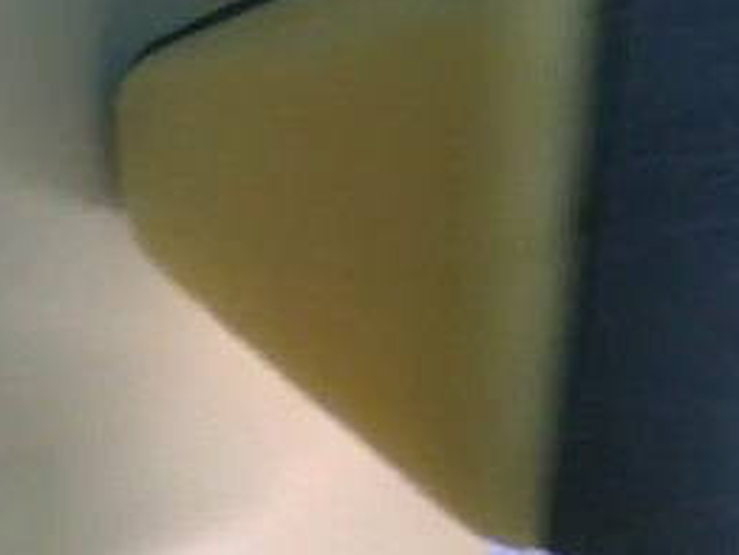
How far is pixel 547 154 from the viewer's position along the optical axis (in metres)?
0.06

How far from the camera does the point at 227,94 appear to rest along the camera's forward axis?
0.07 m

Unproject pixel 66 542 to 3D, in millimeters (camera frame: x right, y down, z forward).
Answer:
(-26, 23, 91)

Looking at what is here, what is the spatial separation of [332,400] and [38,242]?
2.7 centimetres

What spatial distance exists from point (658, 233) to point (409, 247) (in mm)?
13

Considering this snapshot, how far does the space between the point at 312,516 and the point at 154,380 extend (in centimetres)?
3.3

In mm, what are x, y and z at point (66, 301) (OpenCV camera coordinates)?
(-24, 2, 86)

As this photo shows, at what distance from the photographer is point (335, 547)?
0.13m

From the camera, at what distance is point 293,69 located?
6.5 cm

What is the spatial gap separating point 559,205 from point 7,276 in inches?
1.71

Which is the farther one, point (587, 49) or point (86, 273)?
point (86, 273)

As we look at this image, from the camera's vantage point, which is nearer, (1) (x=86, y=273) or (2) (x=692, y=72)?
(2) (x=692, y=72)

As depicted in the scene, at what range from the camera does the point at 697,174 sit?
2.24 inches

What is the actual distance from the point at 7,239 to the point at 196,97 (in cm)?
2.0

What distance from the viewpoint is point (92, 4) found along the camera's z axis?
8.2 cm

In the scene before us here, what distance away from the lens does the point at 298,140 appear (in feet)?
0.22

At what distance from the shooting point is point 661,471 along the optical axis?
0.211 feet

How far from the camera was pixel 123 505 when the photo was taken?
9.6 cm

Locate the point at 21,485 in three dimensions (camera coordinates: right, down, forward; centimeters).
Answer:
(-2.8, 1.7, 8.6)

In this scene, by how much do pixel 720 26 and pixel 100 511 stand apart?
6.4 cm
